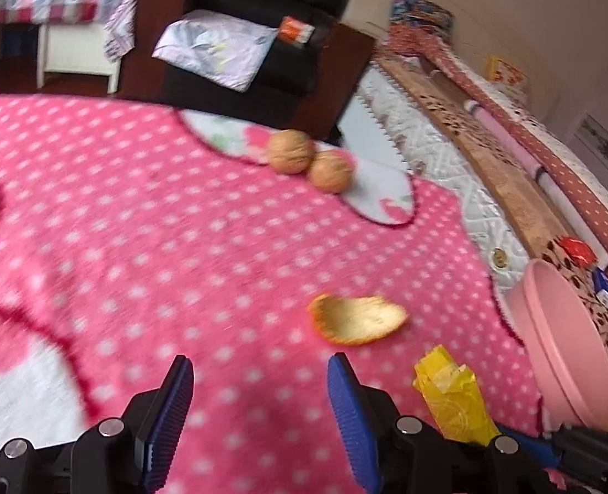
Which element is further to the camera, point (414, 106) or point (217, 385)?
point (414, 106)

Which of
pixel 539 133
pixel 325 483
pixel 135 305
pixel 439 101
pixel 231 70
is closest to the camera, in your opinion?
pixel 325 483

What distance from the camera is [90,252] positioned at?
0.498 ft

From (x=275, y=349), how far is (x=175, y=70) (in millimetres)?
1254

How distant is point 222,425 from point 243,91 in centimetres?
127.4

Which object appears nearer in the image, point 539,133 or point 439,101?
point 539,133

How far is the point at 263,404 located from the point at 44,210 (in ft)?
0.533

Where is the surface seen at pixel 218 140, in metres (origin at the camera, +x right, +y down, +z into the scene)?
(-0.066, -0.086, 0.257)

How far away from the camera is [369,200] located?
299mm

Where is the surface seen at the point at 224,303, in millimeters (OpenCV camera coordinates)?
(-41, 29, 169)

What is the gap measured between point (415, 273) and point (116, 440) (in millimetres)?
241

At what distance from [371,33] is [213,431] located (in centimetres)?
196.4

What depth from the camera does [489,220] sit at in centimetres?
66.7

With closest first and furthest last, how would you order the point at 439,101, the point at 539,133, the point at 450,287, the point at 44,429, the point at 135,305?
the point at 44,429 < the point at 135,305 < the point at 450,287 < the point at 539,133 < the point at 439,101

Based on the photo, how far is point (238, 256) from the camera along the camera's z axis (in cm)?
19.4

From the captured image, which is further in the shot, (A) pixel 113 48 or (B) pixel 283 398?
(A) pixel 113 48

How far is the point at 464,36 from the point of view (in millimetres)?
1588

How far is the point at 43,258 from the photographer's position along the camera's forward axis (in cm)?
13.6

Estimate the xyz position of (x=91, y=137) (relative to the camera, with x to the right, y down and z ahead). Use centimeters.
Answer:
(-15.2, -8.5, 20.5)

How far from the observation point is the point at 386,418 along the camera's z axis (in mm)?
81

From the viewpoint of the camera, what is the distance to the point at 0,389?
0.289 feet

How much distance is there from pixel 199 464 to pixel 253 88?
1.297 m

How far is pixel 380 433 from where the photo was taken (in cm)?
7.3
